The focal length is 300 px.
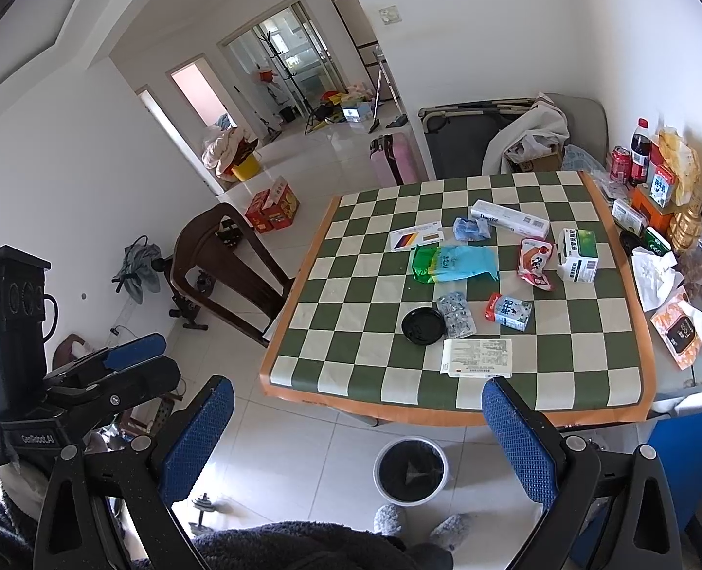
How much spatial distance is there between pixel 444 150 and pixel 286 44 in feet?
12.507

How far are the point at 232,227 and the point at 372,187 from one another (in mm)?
1342

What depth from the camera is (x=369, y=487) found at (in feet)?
3.479

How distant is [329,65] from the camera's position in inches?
139.00

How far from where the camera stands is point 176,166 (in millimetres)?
2289

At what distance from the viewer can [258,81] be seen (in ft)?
14.439

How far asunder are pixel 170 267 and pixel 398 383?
6.915ft

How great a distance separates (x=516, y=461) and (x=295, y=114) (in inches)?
229.56

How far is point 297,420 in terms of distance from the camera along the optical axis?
4.565 ft

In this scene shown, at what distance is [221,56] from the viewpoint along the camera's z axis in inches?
139.76

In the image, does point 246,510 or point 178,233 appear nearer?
point 246,510

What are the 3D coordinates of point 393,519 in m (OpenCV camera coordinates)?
(0.158, 0.901, 0.887)

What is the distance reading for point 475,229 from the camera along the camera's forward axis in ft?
2.281

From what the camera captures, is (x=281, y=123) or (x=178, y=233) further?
(x=281, y=123)

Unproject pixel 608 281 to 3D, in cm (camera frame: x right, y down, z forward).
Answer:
(56.1, -1.3, 47.5)

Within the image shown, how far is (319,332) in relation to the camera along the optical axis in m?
0.726

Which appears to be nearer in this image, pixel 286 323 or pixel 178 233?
pixel 286 323

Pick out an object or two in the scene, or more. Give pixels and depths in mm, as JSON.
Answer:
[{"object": "white flat box", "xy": [477, 358], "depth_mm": 519}, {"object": "black liner", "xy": [410, 470], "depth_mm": 989}, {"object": "dark wooden chair", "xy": [227, 268], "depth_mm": 1138}, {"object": "green-blue pouch", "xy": [451, 263], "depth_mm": 645}, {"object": "black round lid", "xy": [423, 326], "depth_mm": 612}, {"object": "green-and-white checkered table", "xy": [583, 380], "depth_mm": 402}]
